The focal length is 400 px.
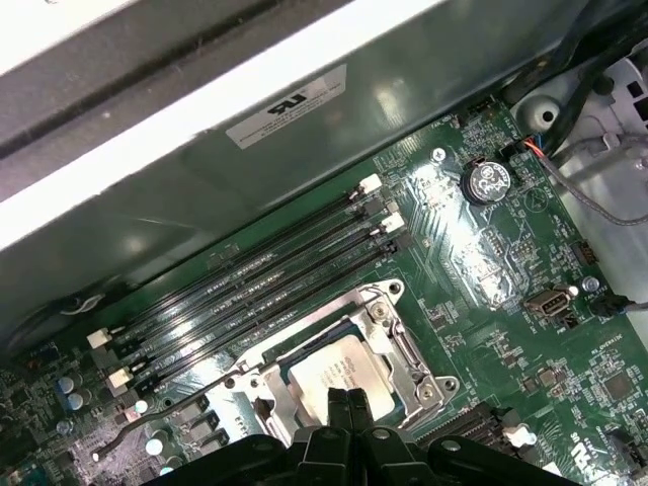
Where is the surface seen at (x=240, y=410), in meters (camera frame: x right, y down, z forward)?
(-0.042, 0.081, 0.198)

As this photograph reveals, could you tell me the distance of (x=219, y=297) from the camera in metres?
0.197

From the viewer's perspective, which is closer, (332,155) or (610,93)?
(332,155)

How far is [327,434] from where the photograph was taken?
0.345ft

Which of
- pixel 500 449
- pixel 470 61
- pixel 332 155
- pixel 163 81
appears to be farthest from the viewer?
pixel 500 449

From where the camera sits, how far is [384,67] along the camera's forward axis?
100 millimetres

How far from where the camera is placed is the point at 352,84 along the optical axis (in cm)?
9.9

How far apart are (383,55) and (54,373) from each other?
211mm

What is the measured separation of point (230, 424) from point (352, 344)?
0.241 ft

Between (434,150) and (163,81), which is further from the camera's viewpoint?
(434,150)

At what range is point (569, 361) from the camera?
0.200 meters

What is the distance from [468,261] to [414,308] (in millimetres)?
36

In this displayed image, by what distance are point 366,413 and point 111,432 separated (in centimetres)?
14.3

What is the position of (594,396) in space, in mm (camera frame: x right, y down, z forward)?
(137, 75, 200)

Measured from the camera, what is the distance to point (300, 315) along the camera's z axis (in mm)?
198

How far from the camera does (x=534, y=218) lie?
0.662 feet

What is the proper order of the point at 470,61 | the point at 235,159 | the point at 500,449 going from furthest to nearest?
the point at 500,449
the point at 470,61
the point at 235,159

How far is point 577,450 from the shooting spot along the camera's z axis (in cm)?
19.9

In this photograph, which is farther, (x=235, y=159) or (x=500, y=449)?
(x=500, y=449)

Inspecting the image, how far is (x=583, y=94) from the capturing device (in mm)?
215

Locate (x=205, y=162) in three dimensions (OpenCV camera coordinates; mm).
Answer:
(-29, -21, 96)

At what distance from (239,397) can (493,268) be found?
14.2 cm

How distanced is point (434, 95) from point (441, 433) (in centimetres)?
15.8
